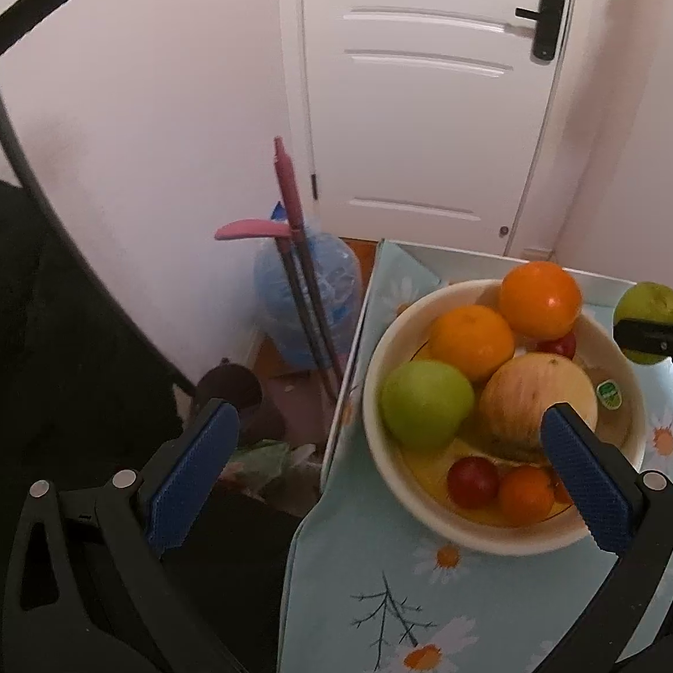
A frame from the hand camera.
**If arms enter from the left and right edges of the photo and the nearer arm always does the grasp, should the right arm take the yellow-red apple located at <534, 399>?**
Yes.

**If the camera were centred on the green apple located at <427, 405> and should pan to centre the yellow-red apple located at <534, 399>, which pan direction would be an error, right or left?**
Left.

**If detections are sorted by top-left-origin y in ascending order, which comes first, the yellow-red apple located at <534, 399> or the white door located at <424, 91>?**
The white door.

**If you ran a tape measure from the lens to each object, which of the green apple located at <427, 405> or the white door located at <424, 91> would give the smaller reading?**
The green apple.

